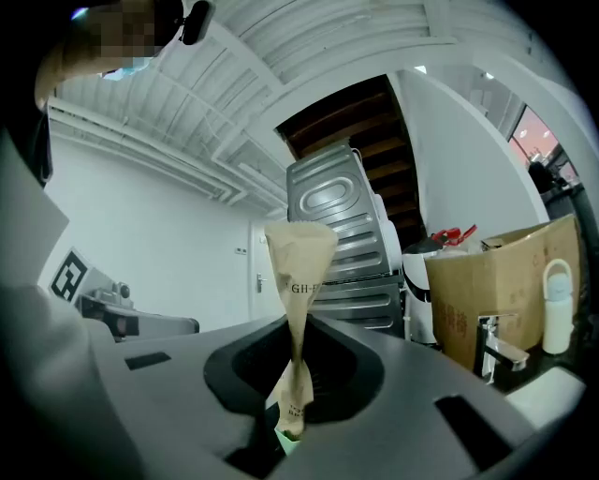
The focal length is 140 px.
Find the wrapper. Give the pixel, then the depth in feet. <299, 272>, 0.3 ft
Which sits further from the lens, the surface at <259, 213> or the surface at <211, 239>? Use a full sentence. Checking the surface at <211, 239> against the surface at <259, 213>, the farther from the camera turns out to be the surface at <259, 213>.
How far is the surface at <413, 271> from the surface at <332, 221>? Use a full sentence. A straight line from the surface at <413, 271> to the surface at <332, 221> would be 2.9 ft long.
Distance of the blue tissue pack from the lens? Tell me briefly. There isn't a blue tissue pack in this view.
